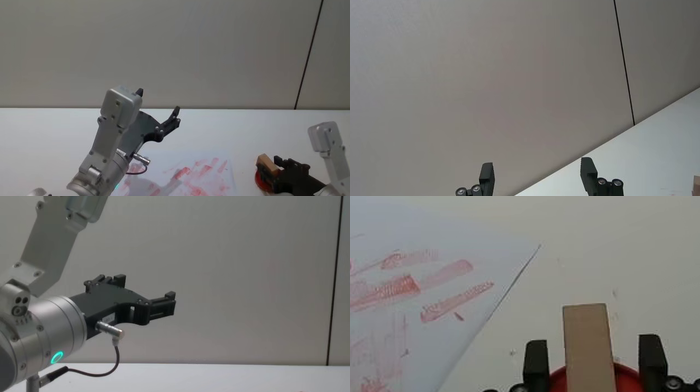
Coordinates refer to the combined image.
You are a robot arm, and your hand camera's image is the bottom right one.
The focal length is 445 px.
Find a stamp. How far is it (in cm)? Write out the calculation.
Position in the image: (590, 369)
Opposite edges: (566, 374), (613, 369)
Size in the image = √((613 − 566)² + (374 − 369)²) = 47 px
Actual size ≈ 1.6 cm
Depth = focal length × actual size / size in the image = 445 × 1.6 / 47 = 15.1 cm
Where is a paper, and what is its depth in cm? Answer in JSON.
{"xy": [358, 341], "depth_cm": 22.8}
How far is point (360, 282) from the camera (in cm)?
25.7
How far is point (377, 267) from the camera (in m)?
0.27
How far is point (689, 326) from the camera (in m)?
0.24
